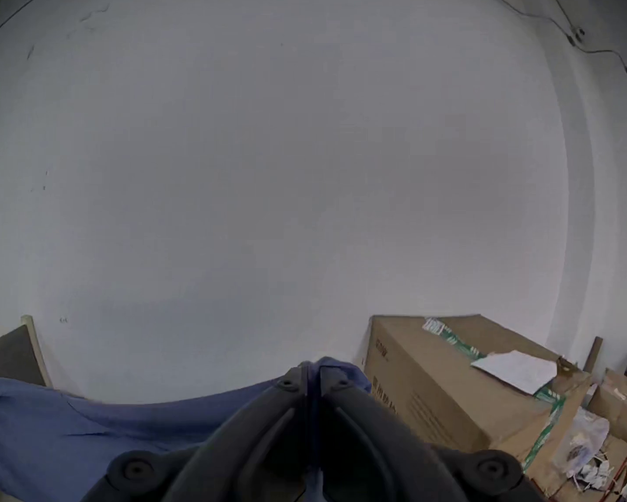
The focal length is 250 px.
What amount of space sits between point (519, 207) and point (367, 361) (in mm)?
1080

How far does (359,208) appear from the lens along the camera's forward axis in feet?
2.700

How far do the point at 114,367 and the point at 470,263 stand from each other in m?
1.542

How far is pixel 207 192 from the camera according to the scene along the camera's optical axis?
0.723m

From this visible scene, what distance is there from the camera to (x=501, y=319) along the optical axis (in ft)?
3.442

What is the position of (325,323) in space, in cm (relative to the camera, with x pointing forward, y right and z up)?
(84.9, 4.3, -25.3)

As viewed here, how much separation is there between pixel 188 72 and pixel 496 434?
4.108 feet

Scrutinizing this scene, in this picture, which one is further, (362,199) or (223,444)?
(362,199)

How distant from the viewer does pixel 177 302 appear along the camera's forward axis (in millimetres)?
738

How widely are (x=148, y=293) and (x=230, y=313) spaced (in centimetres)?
29.9

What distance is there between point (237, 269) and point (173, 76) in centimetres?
72.4

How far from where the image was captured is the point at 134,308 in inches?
27.78

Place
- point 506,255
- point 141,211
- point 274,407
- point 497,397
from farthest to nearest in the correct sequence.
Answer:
point 506,255
point 141,211
point 497,397
point 274,407

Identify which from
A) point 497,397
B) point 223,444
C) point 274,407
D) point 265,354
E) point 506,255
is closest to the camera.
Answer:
point 223,444

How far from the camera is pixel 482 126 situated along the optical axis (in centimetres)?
88.7

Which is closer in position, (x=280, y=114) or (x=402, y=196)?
(x=280, y=114)

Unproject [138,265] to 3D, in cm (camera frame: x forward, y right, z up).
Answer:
(69.8, -58.2, -3.9)

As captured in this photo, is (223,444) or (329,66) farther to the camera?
(329,66)

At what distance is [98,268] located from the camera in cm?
66.3

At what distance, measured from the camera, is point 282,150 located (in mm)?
753

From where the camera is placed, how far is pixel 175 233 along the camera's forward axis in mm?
716

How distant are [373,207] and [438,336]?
1.582 ft

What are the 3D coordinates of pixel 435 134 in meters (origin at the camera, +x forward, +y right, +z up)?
(0.846, 0.478, 0.468)
